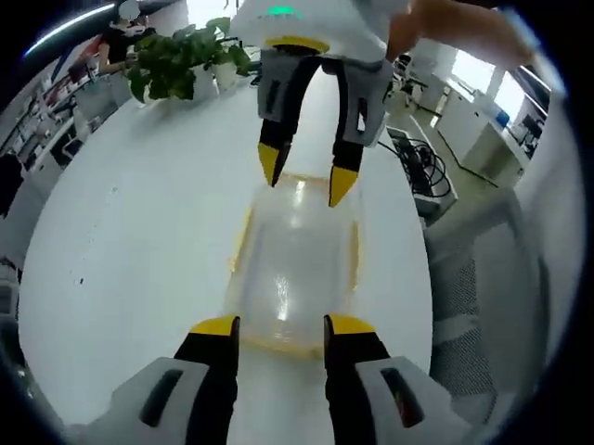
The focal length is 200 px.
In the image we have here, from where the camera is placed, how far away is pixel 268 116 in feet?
0.444

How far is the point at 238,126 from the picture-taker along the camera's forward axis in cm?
39.4

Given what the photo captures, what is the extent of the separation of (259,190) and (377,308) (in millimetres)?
238

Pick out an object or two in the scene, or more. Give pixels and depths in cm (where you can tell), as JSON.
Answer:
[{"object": "potted green plant", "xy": [176, 61]}, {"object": "white table", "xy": [139, 232], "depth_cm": 25.6}, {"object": "clear plastic food container", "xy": [295, 269]}]

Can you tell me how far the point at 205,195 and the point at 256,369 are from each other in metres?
0.261

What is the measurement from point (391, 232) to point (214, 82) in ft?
2.101

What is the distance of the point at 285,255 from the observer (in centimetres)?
24.8

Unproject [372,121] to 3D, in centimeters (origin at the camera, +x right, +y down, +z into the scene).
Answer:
(5.4, -6.9, 11.2)

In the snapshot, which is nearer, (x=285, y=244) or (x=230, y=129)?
(x=285, y=244)

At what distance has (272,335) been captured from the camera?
0.198m

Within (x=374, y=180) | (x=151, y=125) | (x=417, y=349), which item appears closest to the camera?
(x=417, y=349)

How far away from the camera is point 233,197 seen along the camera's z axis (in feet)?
0.960

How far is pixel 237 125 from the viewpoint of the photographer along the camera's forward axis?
0.395m

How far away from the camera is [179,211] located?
277 millimetres

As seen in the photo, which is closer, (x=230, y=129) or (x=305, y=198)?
(x=305, y=198)

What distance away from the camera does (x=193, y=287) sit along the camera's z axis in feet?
0.725

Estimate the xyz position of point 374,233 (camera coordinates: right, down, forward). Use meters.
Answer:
(0.118, 0.013, 0.267)

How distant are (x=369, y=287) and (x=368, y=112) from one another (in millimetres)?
201
